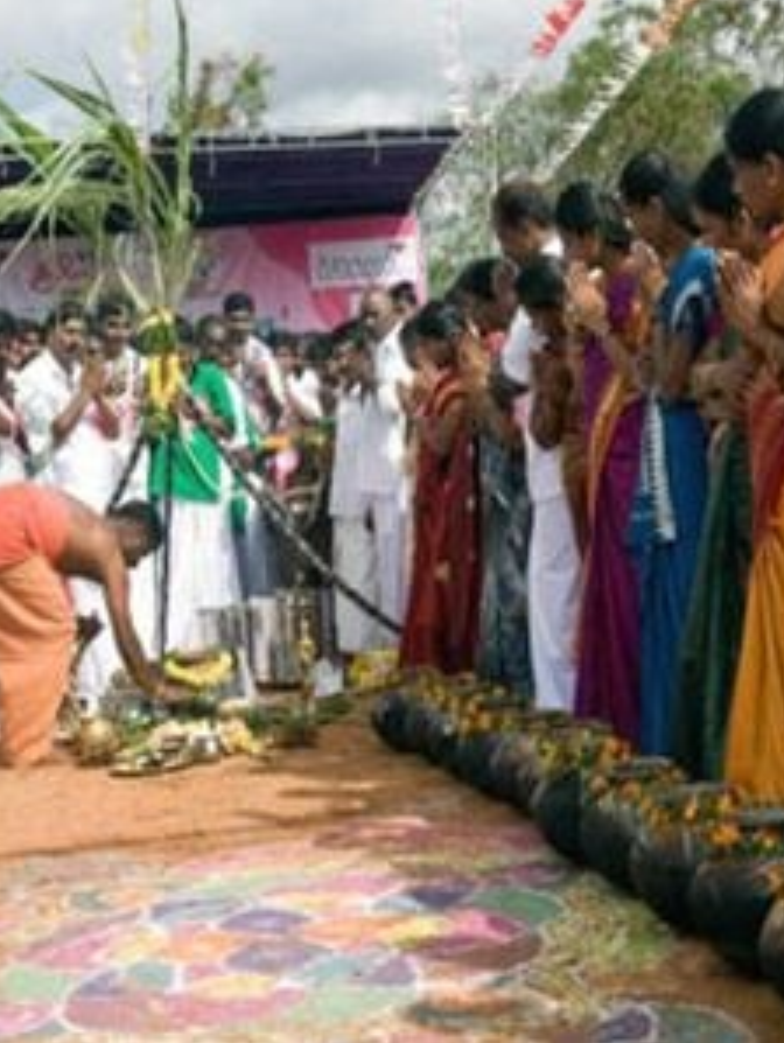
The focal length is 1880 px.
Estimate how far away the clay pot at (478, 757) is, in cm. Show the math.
Edge pixels: (486, 730), (475, 788)
Real span ≈ 21.3 cm
Span in pixels = √((486 − 475)² + (788 − 730)²) = 59 px
Distance = focal length × real span / span in pixels = 1880 × 21.3 / 59 = 678.7 cm
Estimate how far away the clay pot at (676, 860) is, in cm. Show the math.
Edge pixels: (719, 784), (661, 916)
Real span ≈ 36.0 cm
Span in pixels = √((719 − 661)² + (916 − 784)²) = 144 px
Distance = focal length × real span / span in pixels = 1880 × 36.0 / 144 = 470.0 cm
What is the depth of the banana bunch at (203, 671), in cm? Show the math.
Edge pixels: (162, 672), (235, 662)
Real span ≈ 34.4 cm
Span in pixels = √((235 − 162)² + (672 − 662)²) = 74 px
Distance = focal length × real span / span in pixels = 1880 × 34.4 / 74 = 873.9 cm
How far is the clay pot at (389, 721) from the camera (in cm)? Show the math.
Edge pixels: (396, 692), (395, 749)
Real span ≈ 24.3 cm
Span in pixels = √((396 − 395)² + (749 − 692)²) = 57 px
Distance = focal length × real span / span in pixels = 1880 × 24.3 / 57 = 801.5 cm
